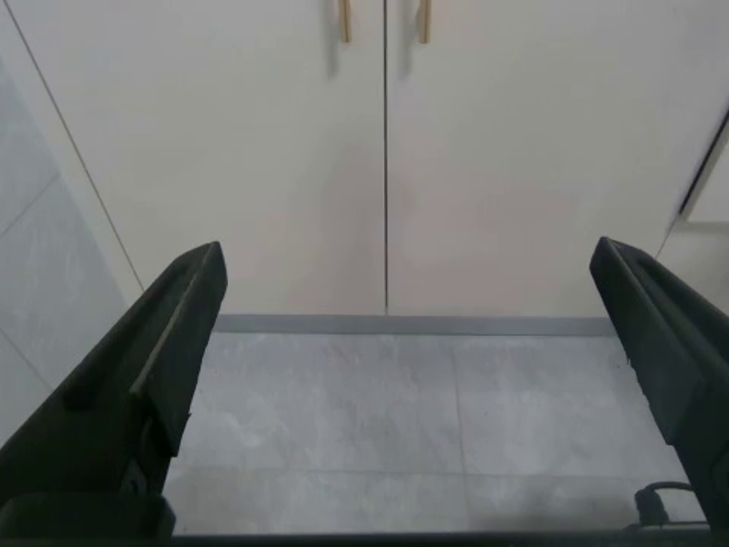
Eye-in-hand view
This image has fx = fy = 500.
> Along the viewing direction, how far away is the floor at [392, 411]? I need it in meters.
0.893 meters.
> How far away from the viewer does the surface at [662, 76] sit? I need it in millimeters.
582 millimeters.
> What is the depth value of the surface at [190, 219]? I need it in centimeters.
75.5 centimeters.
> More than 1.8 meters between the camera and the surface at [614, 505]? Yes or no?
No.
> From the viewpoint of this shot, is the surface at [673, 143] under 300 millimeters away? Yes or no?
No.
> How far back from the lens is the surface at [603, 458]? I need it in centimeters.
82.2 centimeters.
